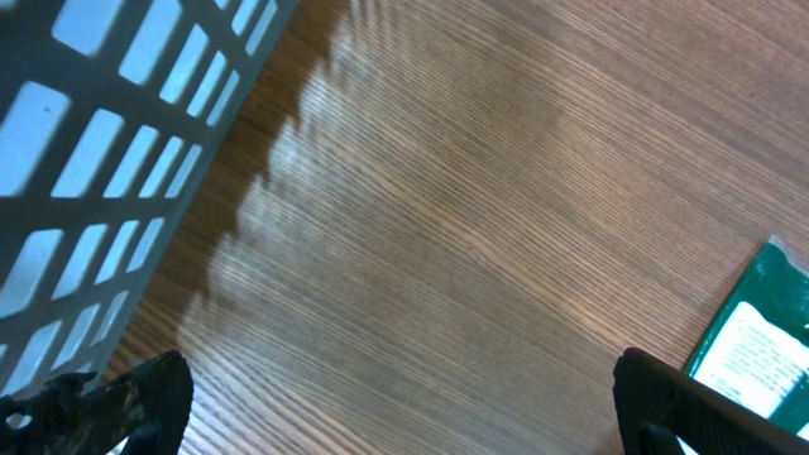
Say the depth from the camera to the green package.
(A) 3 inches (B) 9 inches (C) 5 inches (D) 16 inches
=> (B)
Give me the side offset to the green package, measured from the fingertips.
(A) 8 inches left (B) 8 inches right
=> (B)
